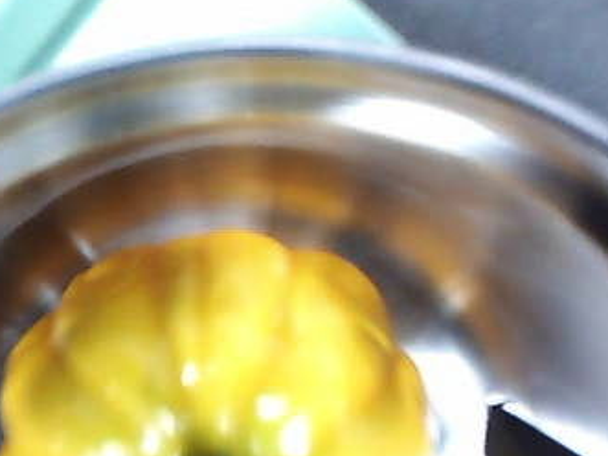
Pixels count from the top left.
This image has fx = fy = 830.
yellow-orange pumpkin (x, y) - (x=210, y=442)
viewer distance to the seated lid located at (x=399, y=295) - not in view
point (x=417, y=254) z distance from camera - 5.5 inches
